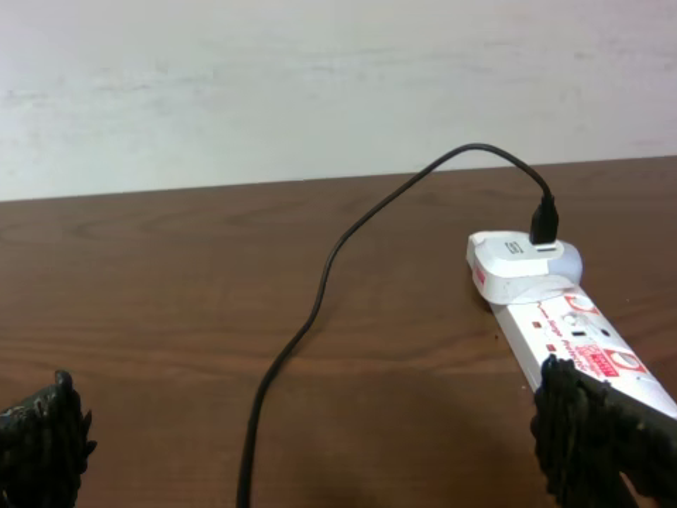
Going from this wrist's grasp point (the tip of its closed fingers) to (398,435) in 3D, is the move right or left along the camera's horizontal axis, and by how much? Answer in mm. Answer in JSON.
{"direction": "right", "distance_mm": 44}

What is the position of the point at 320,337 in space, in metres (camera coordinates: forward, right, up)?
(0.355, -0.014, -0.065)

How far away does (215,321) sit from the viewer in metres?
0.377

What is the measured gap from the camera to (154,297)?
41.1cm

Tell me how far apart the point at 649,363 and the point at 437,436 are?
158 millimetres

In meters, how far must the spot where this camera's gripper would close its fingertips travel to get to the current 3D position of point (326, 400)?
0.218

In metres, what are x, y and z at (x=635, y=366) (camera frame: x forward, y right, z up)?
(0.289, 0.177, -0.067)

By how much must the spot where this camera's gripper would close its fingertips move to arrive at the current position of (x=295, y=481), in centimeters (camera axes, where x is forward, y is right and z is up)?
(16.0, -1.6, -9.3)

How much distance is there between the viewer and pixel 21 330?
0.378m

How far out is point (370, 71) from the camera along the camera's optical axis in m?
0.554

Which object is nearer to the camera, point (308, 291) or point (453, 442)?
point (453, 442)

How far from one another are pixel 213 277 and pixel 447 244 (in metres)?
0.231

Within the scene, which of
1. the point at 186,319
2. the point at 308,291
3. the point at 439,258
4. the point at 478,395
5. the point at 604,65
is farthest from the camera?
the point at 604,65

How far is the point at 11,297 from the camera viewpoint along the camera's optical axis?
42.4 cm

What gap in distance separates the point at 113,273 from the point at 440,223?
0.346 meters

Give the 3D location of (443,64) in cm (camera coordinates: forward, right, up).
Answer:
(55.3, 12.3, 22.6)

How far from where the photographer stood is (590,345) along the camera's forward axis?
0.987 feet

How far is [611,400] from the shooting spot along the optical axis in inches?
3.16

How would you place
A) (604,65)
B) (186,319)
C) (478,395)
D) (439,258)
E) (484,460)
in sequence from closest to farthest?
(484,460)
(478,395)
(186,319)
(439,258)
(604,65)

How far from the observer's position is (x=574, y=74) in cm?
56.5

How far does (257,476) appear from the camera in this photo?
0.259m

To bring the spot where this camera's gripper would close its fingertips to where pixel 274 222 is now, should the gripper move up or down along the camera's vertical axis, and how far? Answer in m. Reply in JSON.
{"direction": "up", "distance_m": 0.071}

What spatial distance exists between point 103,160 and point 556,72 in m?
0.584

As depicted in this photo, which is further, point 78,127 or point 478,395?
point 78,127

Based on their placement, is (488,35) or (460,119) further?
(460,119)

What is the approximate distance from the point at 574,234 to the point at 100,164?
22.79 inches

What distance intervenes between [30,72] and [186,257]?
32.9 centimetres
